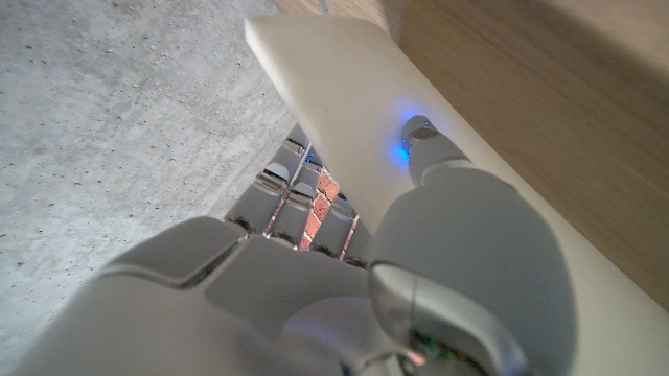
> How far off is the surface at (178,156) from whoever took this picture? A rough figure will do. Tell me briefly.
About 56cm.
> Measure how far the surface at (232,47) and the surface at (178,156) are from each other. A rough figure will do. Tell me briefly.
Straight line: 27cm.
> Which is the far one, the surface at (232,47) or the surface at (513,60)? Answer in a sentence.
I'd go with the surface at (232,47).
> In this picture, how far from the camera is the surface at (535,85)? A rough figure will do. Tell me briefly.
Around 13cm.
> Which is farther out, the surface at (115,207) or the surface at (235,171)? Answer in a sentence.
My answer is the surface at (235,171).
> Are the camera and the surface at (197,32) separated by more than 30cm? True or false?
true
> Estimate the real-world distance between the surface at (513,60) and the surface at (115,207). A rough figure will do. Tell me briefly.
75cm
